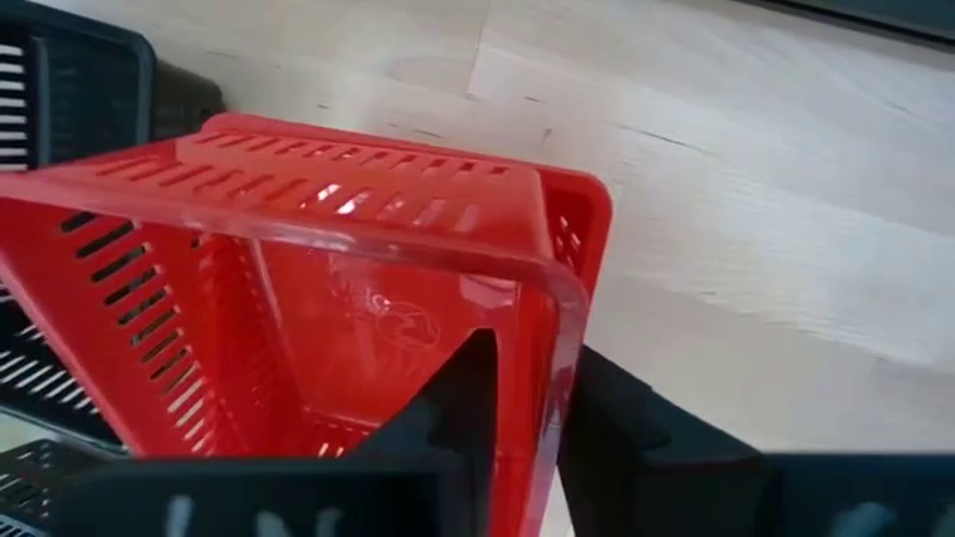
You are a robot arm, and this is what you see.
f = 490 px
Does the gripper lie to the left of the black basket at (94, 99)?
a) Yes
b) No
b)

Going by the image alone, is the red basket at (254, 308) on the right or the left of the black basket at (94, 99)?
a) right
b) left
a)

Direction in the image for moving the black basket at (94, 99) to the red basket at (254, 308)? Select up or down.
a) down
b) up
a)

